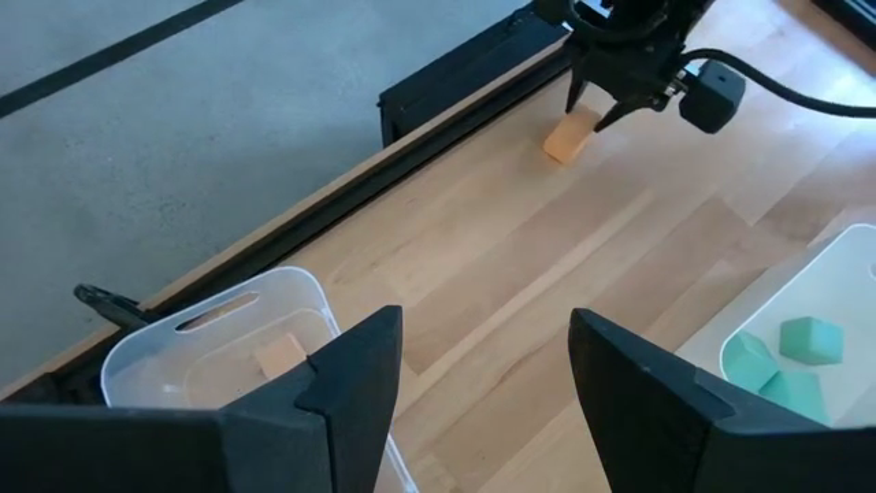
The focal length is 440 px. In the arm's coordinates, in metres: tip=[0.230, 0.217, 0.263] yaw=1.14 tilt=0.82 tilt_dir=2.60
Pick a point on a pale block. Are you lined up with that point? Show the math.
Pale block: pixel (278, 355)
Going straight down, the gripper lands at: (414, 425)
Gap right in the picture ≈ -0.106 m
Gap up in the picture ≈ 0.046 m
Picture right, in the arm's axes = (cos(yaw), sin(yaw)) = (cos(1.14), sin(1.14)) = (0.418, 0.909)
Picture up, in the arm's axes = (-sin(yaw), cos(yaw)) = (-0.909, 0.418)
Move = gap right × picture right + gap up × picture up = -0.106 × (0.418, 0.909) + 0.046 × (-0.909, 0.418) = (-0.086, -0.077) m
Target = tip + move = (0.230, 0.217) + (-0.086, -0.077) = (0.144, 0.140) m
Length of the move = √((-0.086)² + (-0.077)²) = 0.115 m
Lined up (within 0.02 m)? 0.115 ≥ 0.02, so no
